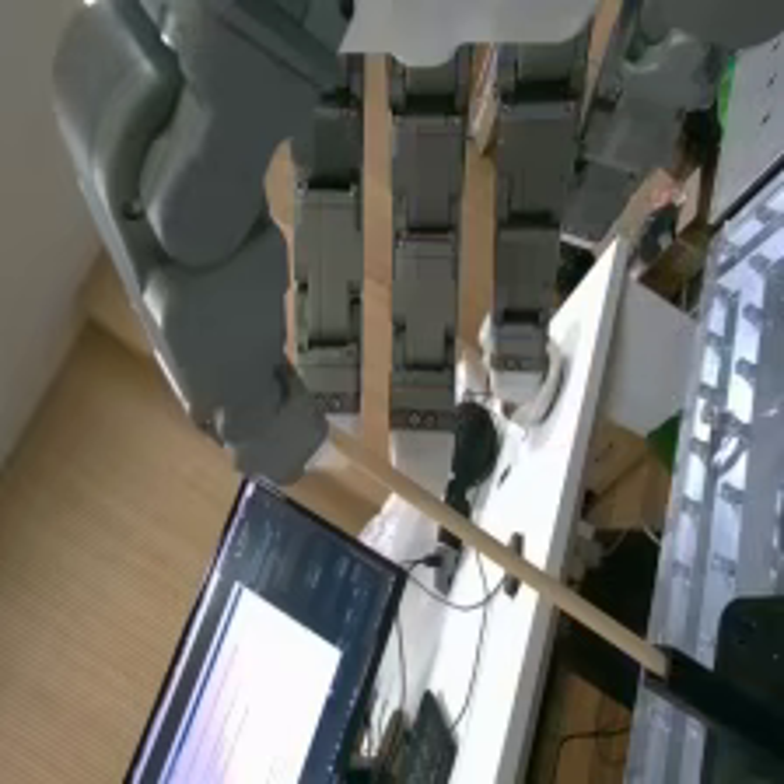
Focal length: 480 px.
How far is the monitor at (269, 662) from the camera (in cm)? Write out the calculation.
Real span ≈ 32.0 cm
Endpoints: (188, 630), (367, 702)
Span in the image = √((367 - 188)² + (702 - 630)²) = 193 px
Distance from the camera = focal length · real span / span in the image = 480 · 32.0 / 193 = 79.6 cm
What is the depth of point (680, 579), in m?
0.226
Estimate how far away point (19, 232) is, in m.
1.835
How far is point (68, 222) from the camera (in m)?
2.061
